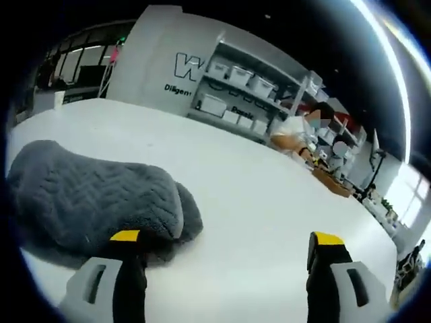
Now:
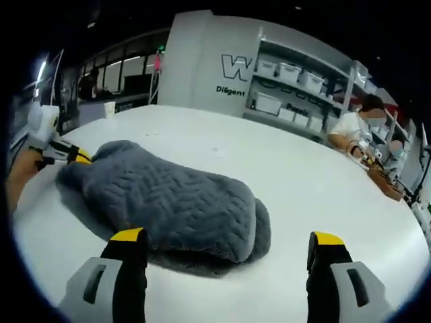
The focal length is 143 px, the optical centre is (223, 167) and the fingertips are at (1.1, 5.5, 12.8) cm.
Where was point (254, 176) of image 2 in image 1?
[185, 172]
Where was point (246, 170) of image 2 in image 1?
[178, 166]
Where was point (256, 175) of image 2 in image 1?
[188, 171]
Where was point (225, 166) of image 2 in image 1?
[156, 161]
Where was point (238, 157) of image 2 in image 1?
[171, 152]
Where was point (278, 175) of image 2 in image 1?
[212, 171]
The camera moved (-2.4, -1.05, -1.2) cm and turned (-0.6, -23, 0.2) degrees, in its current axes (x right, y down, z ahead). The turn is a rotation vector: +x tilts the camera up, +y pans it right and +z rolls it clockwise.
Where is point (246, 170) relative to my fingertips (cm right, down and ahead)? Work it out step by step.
Same point in image 1: (178, 166)
Lens distortion: small
Without the rotation = (178, 166) rotated by (0.6, 23, -0.2) degrees = (237, 165)
Disparity in x = 237 - 246 = -9 px, too small to triangulate
Depth ≈ 32.8 cm
Right of the camera = (x - centre x) × depth / focal length = (246 - 223) × 32.8 / 143 = 5.3 cm
Down from the camera = (y - centre y) × depth / focal length = (170 - 167) × 32.8 / 143 = 0.7 cm
Offset = (right, down, depth) - fingertips = (5.3, 0.7, 32.8) - (1.1, 5.5, 12.8) = (4.2, -4.8, 20.0) cm
Would the fingertips close on that exact spot? no
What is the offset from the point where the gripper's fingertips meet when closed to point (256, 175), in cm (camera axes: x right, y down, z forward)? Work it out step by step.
Same point in image 1: (188, 171)
Lens distortion: small
Without the rotation = (188, 171) rotated by (0.6, 23, -0.2) degrees = (246, 169)
Disparity in x = 246 - 256 = -10 px
Pixels from centre = 246 - 223 = 23 px
Depth = (focal length × move right - pixels from centre × move ahead) / disparity = (143 × (-2.4) - 23 × (-1.2)) / (-10) = (-343.2 - (-27.6)) / (-10) = -315.6 / (-10) = 31.6 cm
Right of the camera ≈ 7.5 cm
Down from the camera ≈ 1.9 cm
Offset = (right, down, depth) - fingertips = (7.5, 1.9, 31.6) - (1.1, 5.5, 12.8) = (6.4, -3.6, 18.8) cm
Would the fingertips close on that exact spot? no
